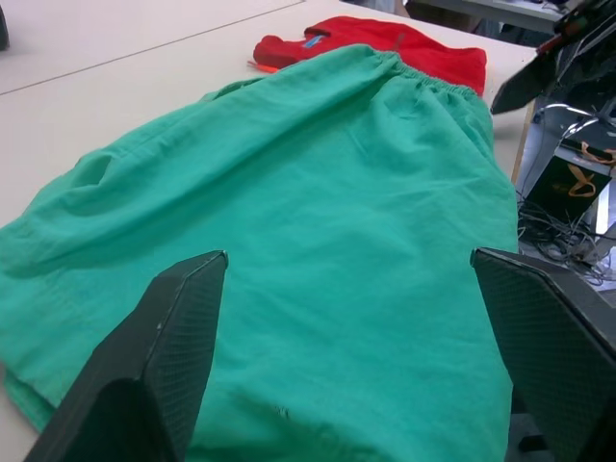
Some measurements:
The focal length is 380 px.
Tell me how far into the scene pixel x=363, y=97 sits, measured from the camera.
It's about 31.7 cm away.
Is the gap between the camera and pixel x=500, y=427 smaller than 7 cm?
no
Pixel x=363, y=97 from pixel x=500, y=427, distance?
It comes to 26.0 cm.
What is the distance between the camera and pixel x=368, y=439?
Close to 12.5 cm.
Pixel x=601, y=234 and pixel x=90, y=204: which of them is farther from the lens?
That's pixel x=601, y=234.
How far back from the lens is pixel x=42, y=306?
That's 16.0 cm.
